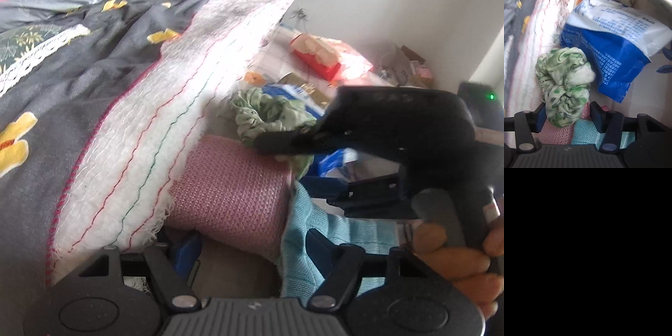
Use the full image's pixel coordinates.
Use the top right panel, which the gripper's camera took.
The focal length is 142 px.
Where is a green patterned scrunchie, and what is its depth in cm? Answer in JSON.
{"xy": [564, 85], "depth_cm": 12.5}
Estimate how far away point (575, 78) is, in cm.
12.5
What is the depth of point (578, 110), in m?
0.117
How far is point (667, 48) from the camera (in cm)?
11.4
